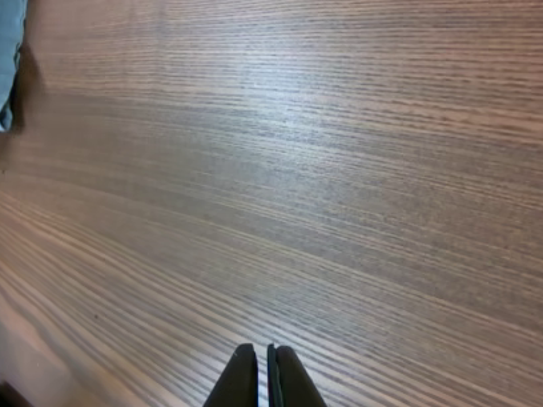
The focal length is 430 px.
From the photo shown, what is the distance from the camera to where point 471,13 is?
0.683 ft

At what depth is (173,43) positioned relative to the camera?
1.065ft

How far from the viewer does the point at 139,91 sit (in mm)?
347

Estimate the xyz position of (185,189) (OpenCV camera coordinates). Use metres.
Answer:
(-0.063, -0.010, 0.319)

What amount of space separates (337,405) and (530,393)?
4.03 inches

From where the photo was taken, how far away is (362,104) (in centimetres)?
24.0

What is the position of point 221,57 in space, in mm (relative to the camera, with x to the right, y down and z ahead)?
(-34, -100, 298)

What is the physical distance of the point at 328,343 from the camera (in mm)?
254

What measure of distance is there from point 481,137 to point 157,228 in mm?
235

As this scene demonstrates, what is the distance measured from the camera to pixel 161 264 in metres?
0.334

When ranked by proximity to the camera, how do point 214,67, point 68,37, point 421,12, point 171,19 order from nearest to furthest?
point 421,12 < point 214,67 < point 171,19 < point 68,37

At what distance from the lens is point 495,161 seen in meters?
0.203

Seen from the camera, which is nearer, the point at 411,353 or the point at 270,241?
the point at 411,353

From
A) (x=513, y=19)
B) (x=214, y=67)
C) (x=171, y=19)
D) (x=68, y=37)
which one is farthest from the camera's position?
(x=68, y=37)

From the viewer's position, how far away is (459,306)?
21.2 centimetres

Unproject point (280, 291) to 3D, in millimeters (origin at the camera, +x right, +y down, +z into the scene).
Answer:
(5, 56, 273)

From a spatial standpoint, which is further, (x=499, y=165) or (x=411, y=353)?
(x=411, y=353)

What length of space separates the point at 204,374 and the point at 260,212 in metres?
0.129

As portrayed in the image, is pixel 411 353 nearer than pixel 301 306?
Yes

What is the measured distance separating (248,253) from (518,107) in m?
0.175

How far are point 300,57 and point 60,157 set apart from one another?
0.891 feet

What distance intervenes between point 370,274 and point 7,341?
44.6cm

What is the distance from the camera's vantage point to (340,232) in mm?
249
